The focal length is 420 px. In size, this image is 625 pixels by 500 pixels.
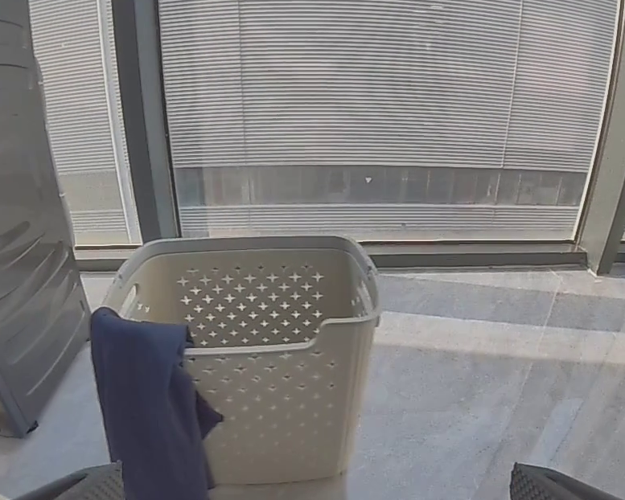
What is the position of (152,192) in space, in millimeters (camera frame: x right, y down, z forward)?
(-450, -164, 1127)

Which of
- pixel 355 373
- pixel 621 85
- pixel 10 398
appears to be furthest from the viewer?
pixel 621 85

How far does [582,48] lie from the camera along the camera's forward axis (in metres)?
1.13

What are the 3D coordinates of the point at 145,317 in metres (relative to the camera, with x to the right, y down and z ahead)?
(-0.285, 0.114, 0.677)

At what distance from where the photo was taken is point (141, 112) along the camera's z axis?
1024 millimetres

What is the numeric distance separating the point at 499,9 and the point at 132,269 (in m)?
1.22

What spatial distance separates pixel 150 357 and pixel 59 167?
3.524 feet

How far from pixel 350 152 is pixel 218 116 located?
0.41 m

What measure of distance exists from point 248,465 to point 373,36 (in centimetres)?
111.2

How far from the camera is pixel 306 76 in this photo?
45.62 inches

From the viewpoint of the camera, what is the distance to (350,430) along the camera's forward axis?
0.61 m

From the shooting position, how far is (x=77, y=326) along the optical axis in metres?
0.92

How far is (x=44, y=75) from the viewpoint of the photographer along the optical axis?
108.2cm

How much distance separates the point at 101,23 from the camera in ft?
3.38

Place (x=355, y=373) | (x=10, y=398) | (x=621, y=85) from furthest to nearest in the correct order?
(x=621, y=85)
(x=10, y=398)
(x=355, y=373)

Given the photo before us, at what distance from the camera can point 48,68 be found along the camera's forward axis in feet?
3.52

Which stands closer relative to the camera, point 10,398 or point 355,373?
point 355,373

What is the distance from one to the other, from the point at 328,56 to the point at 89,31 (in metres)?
0.70

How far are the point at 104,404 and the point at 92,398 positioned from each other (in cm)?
36.9

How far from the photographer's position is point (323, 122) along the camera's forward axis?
122.6 cm

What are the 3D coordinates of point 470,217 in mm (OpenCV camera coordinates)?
(550, -115, 1398)

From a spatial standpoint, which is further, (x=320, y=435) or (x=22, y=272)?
(x=22, y=272)

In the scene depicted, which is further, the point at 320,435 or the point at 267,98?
the point at 267,98
